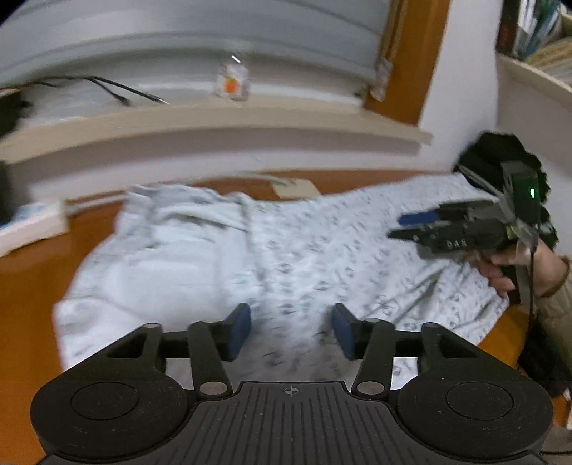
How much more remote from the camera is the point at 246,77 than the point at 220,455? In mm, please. 275
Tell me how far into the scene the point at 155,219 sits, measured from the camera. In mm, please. 230
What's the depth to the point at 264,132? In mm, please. 367
